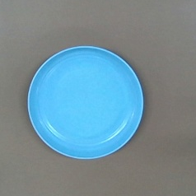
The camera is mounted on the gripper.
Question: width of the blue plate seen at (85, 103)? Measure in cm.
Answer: 19.9 centimeters.

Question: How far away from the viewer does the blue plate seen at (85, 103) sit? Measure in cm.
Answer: 56.0 centimeters.

